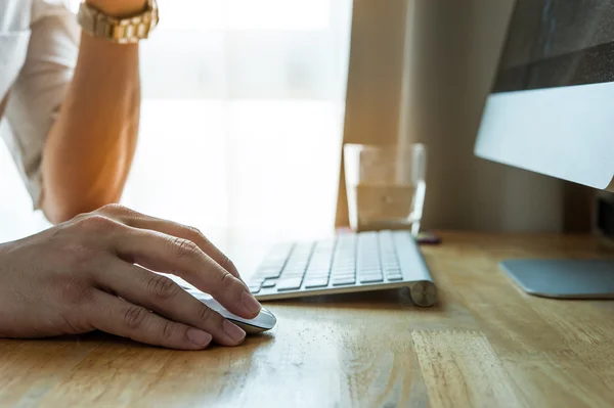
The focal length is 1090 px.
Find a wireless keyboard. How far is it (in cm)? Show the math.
Position in the image: (344, 268)
Opposite edges: (252, 276), (424, 264)
Size in pixels = sqrt((424 - 252)**2 + (276 - 264)**2) = 172 px
True size ~ 13.1 cm
Distance from the camera = focal length * true size / size in pixels = 1090 * 13.1 / 172 = 83.0 cm
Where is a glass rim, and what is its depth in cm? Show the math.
Position in the image: (385, 146)
Opposite edges: (343, 146), (426, 146)
Size in pixels = 426 - 343 = 83 px
True size ~ 8.7 cm
Distance from the camera = focal length * true size / size in pixels = 1090 * 8.7 / 83 = 114.3 cm
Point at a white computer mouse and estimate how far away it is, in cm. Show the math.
Position in the image: (239, 321)
Opposite edges: (186, 290), (272, 327)
Size in pixels = sqrt((272 - 186)**2 + (327 - 290)**2) = 94 px
True size ~ 5.8 cm
Distance from the camera = focal length * true size / size in pixels = 1090 * 5.8 / 94 = 67.3 cm
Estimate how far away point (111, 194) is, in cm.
104.8
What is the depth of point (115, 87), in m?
1.032
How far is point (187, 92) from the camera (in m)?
1.282
